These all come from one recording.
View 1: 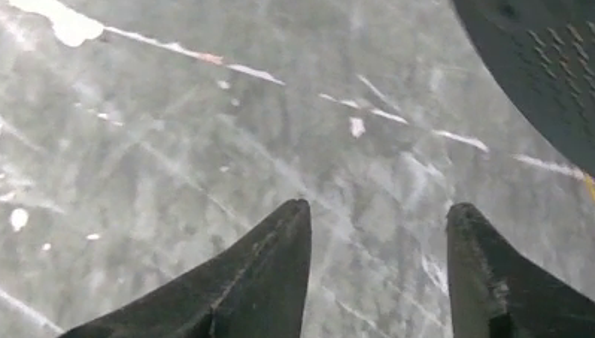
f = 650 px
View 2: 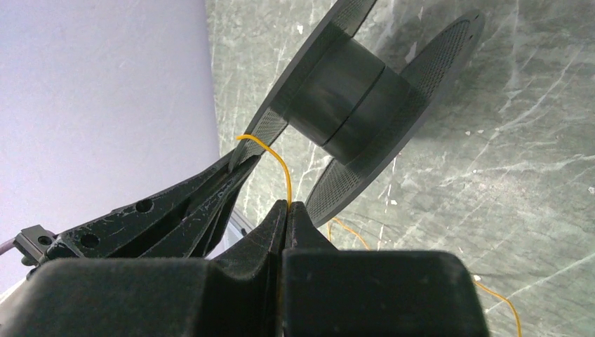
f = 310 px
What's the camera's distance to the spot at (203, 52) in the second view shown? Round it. About 68 cm
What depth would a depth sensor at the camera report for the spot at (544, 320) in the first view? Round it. About 8 cm
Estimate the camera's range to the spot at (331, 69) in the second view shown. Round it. About 20 cm
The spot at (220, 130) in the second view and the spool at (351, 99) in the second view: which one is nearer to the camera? The spool at (351, 99) in the second view
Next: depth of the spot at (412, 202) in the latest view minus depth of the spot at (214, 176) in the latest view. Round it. About 14 cm
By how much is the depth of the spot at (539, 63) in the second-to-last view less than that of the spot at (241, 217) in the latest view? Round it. 64 cm
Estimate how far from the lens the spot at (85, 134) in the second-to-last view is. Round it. About 28 cm
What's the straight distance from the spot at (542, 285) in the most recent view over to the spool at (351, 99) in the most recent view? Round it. About 23 cm
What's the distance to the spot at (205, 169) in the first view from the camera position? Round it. About 29 cm
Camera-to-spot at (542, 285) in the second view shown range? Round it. About 26 cm
